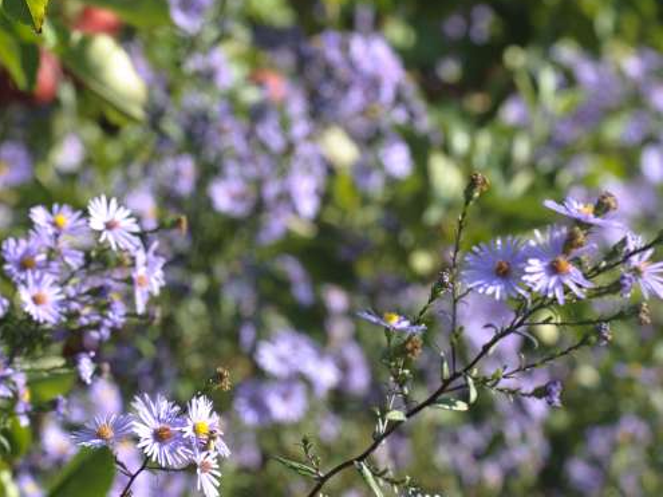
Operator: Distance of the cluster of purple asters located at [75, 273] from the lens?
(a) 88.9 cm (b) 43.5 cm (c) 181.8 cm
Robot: a
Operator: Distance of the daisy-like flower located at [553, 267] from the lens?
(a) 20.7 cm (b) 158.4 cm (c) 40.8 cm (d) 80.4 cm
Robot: d
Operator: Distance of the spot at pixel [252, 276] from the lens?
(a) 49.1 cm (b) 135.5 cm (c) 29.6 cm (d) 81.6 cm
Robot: b
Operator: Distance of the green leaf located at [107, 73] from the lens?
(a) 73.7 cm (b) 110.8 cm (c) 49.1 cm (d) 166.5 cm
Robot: b
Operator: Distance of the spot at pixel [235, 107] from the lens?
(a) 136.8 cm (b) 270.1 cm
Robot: a
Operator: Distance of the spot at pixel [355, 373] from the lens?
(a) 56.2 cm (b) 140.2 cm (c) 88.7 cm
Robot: b
